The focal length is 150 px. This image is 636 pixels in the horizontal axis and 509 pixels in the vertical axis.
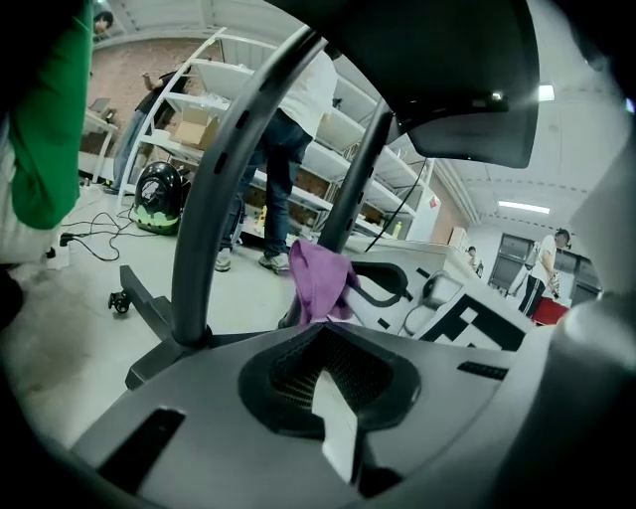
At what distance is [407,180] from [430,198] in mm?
444

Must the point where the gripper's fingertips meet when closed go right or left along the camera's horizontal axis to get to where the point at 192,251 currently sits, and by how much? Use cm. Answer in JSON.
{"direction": "left", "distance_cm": 14.3}

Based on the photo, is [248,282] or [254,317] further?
[248,282]

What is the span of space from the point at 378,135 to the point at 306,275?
275 mm

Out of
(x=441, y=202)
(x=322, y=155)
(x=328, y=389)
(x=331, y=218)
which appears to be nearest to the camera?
(x=331, y=218)

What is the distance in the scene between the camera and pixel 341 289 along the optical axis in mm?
154

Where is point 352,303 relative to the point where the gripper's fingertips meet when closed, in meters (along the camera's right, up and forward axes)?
(0.026, -0.004, 0.047)

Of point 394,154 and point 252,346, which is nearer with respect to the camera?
point 252,346

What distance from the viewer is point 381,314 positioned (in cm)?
13.3

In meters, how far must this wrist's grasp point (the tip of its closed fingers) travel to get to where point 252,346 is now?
0.060

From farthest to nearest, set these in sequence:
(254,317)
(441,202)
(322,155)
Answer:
1. (441,202)
2. (322,155)
3. (254,317)

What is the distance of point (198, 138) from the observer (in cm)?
69.5

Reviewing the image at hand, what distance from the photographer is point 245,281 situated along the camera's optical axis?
0.661 metres

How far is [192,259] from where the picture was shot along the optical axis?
132mm

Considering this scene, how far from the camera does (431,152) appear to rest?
0.870 feet

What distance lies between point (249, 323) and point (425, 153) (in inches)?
26.73

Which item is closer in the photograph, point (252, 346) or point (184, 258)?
point (252, 346)

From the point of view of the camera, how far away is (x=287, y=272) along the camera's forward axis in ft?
3.321

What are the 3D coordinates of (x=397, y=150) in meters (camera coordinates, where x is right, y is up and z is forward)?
(0.907, 1.196, 1.480)

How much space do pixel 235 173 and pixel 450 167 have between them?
354.7 centimetres

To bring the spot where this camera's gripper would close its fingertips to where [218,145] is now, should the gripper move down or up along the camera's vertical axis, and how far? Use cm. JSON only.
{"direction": "up", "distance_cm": 15.6}

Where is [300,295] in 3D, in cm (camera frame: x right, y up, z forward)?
(-2.0, -4.4, 14.4)

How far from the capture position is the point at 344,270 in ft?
0.531

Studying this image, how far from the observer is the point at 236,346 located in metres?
0.068

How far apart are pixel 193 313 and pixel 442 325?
24.9cm

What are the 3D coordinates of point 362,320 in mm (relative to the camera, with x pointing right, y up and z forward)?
(42, -70, 140)

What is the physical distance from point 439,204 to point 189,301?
8.947ft
